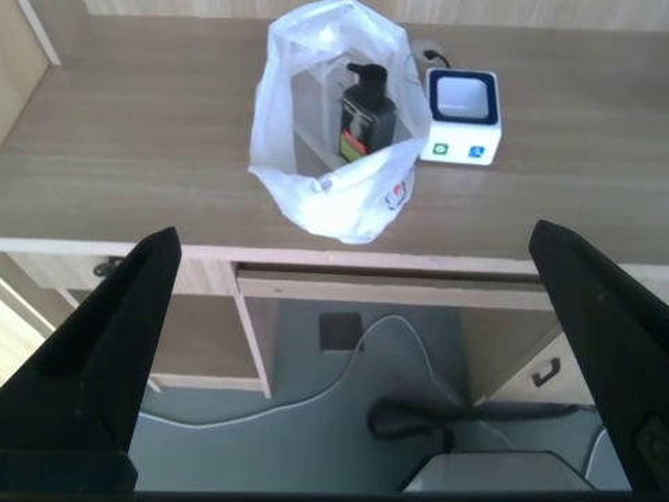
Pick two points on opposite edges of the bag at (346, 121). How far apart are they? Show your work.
True span ≈ 19.9 cm
Edge pixels: (255, 102), (427, 138)
Apparent span = √((427 − 255)² + (138 − 102)²) = 176 px
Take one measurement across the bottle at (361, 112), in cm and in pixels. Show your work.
True span ≈ 6.2 cm
Edge pixels: (342, 111), (395, 115)
Apparent span = √((395 − 342)² + (115 − 111)²) = 53 px
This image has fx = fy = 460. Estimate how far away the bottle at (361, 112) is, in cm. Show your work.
Depth = focal length × true span ÷ apparent span = 460 × 6.2 ÷ 53 = 53.8 cm
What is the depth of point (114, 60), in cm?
71.0
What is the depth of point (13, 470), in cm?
6.7
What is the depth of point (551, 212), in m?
0.558
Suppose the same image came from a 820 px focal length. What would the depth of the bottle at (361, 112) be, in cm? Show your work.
Depth = focal length × true span ÷ apparent span = 820 × 6.2 ÷ 53 = 95.9 cm
